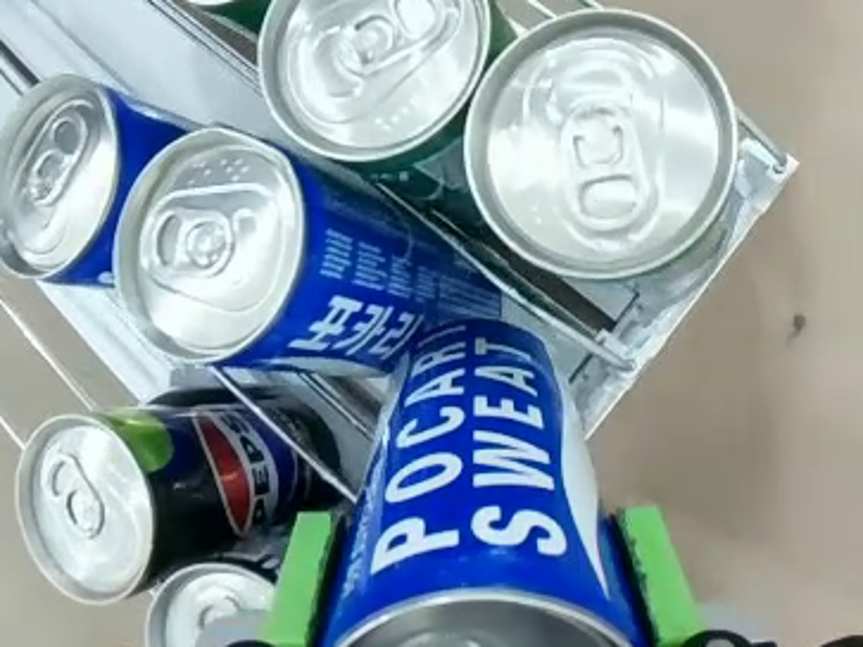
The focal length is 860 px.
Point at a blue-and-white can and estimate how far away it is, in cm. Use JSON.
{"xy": [255, 260], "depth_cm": 17.7}
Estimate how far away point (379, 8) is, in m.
0.172
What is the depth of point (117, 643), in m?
0.351
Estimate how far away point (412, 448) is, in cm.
14.8
